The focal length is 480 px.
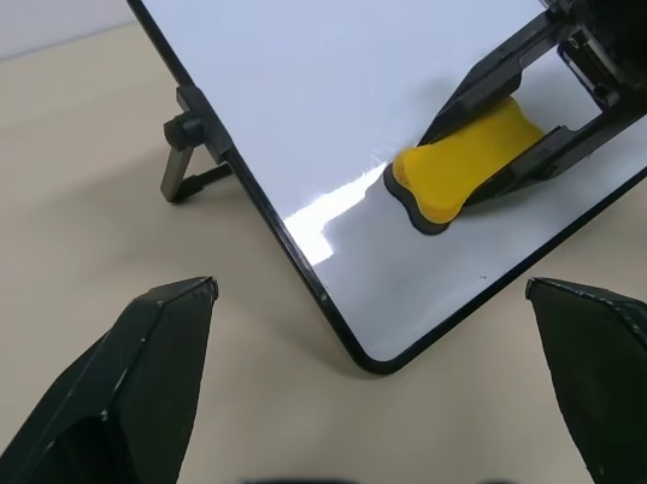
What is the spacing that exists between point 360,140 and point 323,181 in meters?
0.027

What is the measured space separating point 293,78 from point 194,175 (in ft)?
0.338

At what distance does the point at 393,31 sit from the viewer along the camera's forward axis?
0.758ft

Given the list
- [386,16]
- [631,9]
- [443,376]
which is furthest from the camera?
[386,16]

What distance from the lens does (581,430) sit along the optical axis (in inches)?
3.18

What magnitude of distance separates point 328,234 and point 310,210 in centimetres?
1.2

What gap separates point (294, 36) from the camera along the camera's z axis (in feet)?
0.706

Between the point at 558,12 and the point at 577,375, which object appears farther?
the point at 558,12

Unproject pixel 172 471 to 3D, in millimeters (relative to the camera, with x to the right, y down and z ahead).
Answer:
(-24, 37, 76)

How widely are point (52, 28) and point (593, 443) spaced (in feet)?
1.546

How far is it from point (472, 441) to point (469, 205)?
92 millimetres

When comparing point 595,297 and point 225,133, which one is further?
point 225,133

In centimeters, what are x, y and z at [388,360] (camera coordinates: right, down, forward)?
(2.6, 4.7, 18.5)

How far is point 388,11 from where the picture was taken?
23.4cm

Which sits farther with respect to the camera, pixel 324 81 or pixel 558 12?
pixel 324 81

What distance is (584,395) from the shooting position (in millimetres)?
80

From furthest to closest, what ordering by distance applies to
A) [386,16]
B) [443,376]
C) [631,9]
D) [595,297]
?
[386,16], [443,376], [631,9], [595,297]

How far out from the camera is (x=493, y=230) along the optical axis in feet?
0.701

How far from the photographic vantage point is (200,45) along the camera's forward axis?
7.97 inches

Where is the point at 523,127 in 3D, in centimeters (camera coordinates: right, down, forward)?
(8.5, -4.9, 19.9)

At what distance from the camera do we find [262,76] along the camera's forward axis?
0.205m

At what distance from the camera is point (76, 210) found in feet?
0.895
